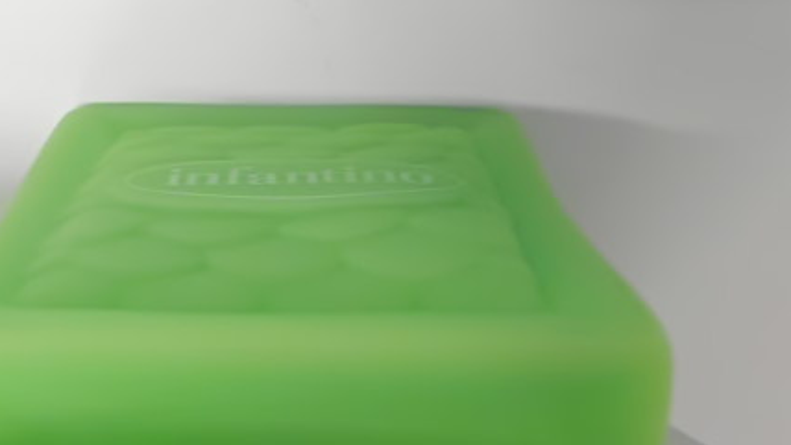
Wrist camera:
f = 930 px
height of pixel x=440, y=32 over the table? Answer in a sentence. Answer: It's 0.0cm up.
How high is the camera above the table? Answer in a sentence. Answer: It's 10.7cm up.
